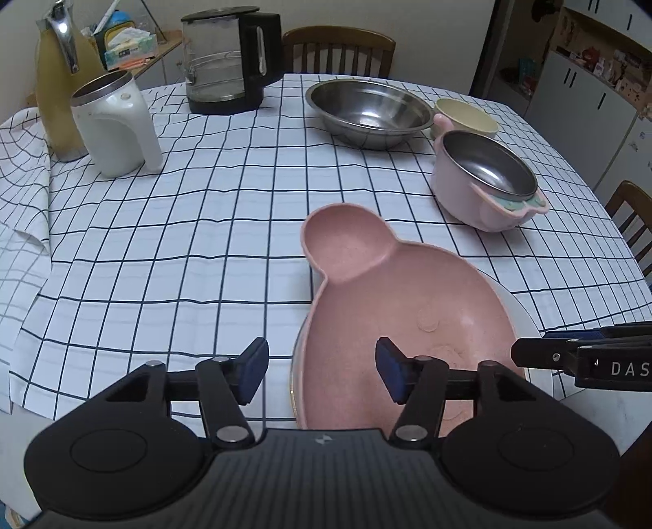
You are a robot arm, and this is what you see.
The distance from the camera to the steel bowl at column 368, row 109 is 0.453 m.
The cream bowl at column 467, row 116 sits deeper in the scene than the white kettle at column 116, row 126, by 0.167 m.
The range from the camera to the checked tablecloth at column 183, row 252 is 0.271 m.
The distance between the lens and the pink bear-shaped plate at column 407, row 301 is 0.212 m.
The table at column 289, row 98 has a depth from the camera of 0.487 m.
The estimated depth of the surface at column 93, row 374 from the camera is 0.192 m.
